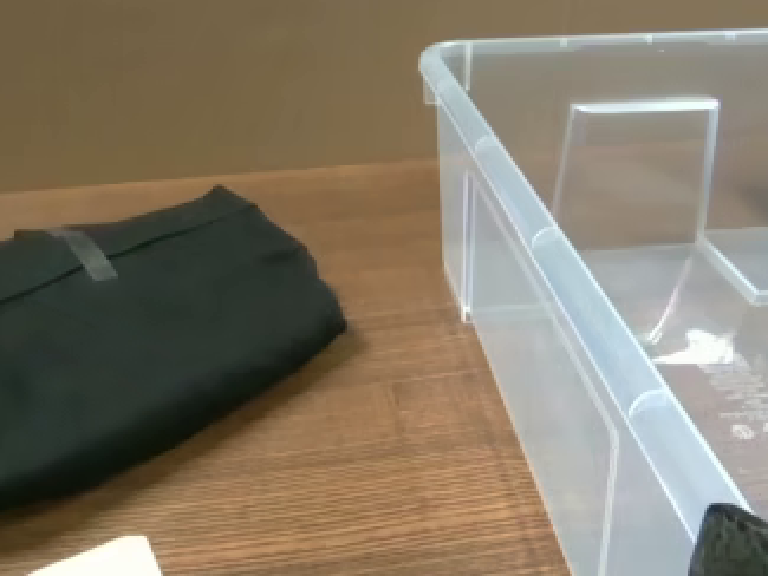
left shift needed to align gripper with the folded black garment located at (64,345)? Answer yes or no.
Yes.

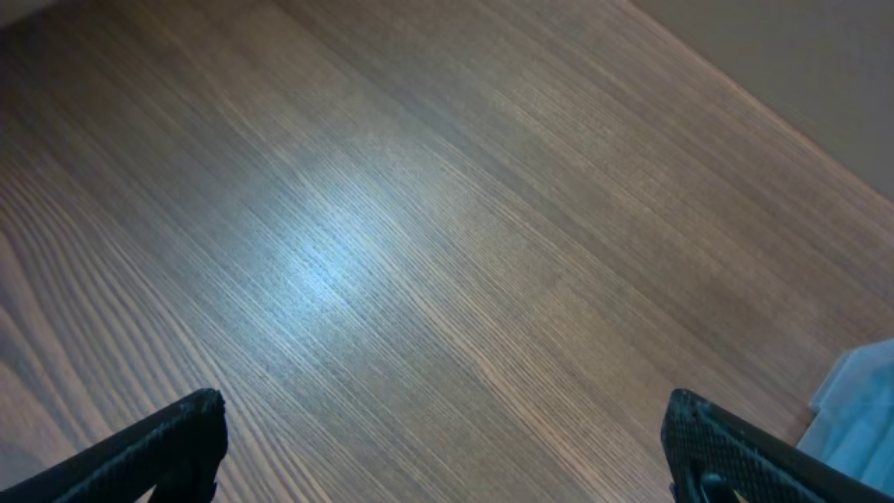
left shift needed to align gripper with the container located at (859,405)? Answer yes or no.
No.

